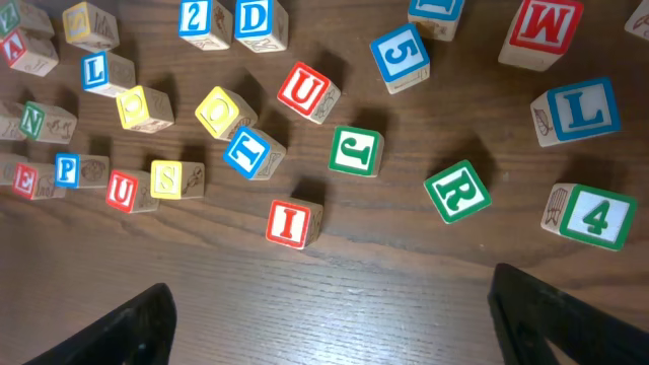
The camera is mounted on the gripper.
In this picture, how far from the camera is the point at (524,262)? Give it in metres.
Approximately 0.214 m.
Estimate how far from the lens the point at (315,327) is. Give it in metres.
Approximately 0.257 m.
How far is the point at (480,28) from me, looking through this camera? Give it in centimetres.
Approximately 22.1 cm.
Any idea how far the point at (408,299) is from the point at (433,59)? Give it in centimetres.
Approximately 17.2 cm.
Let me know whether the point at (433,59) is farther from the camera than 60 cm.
Nope.
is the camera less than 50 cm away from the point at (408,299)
Yep.
